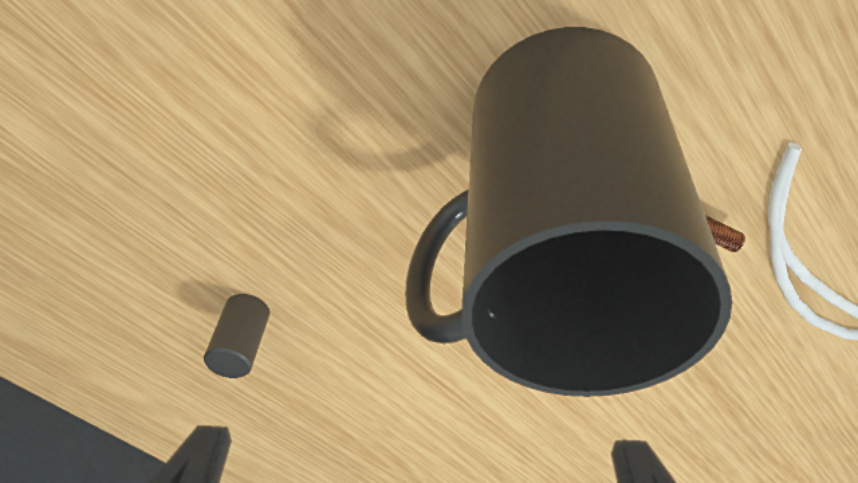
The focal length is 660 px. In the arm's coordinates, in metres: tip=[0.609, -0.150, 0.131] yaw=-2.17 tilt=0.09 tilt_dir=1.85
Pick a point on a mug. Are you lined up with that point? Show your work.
Mug: pixel (563, 173)
Where the gripper would land: (462, 22)
Error right in the picture ≈ 0.032 m
Error up in the picture ≈ -0.001 m
Picture right, in the arm's axes = (cos(yaw), sin(yaw)) = (cos(-2.17), sin(-2.17)) = (-0.564, -0.826)
Picture up, in the arm's axes = (-sin(yaw), cos(yaw)) = (0.826, -0.564)
Move = error right × picture right + error up × picture up = 0.032 × (-0.564, -0.826) + (-0.001) × (0.826, -0.564) = (-0.019, -0.026) m
Goal = tip + move = (0.609, -0.150) + (-0.019, -0.026) = (0.590, -0.176) m
Distance to move = √((-0.019)² + (-0.026)²) = 0.032 m
Lined up (within 0.02 m)? 0.032 ≥ 0.02, so no
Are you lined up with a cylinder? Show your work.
Cylinder: pixel (237, 336)
Where the gripper would land: (462, 22)
Error right in the picture ≈ -0.106 m
Error up in the picture ≈ -0.164 m
Picture right, in the arm's axes = (cos(yaw), sin(yaw)) = (cos(-2.17), sin(-2.17)) = (-0.564, -0.826)
Picture up, in the arm's axes = (-sin(yaw), cos(yaw)) = (0.826, -0.564)
Move = error right × picture right + error up × picture up = -0.106 × (-0.564, -0.826) + (-0.164) × (0.826, -0.564) = (-0.076, 0.180) m
Goal = tip + move = (0.609, -0.150) + (-0.076, 0.180) = (0.533, 0.030) m
Distance to move = √((-0.076)² + 0.180²) = 0.195 m
Lined up (within 0.02 m)? 0.195 ≥ 0.02, so no
